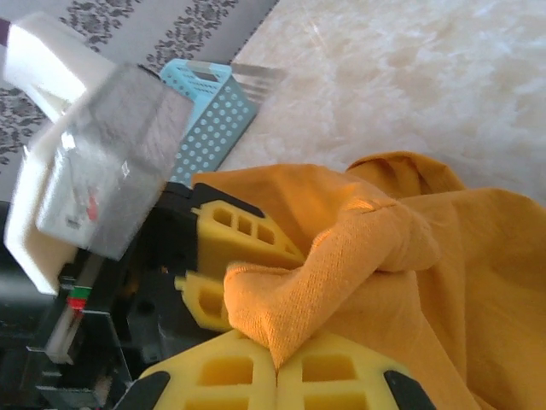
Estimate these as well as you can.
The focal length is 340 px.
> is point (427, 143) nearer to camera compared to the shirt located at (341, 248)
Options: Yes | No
No
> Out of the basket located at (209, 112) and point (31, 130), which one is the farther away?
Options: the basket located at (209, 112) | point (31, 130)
point (31, 130)
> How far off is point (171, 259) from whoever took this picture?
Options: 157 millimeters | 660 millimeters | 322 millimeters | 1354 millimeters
157 millimeters
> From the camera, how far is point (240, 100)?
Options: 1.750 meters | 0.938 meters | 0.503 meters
0.503 meters
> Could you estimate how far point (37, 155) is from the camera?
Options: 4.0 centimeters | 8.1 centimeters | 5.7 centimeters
8.1 centimeters
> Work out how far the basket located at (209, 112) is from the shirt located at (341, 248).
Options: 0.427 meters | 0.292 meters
0.427 meters
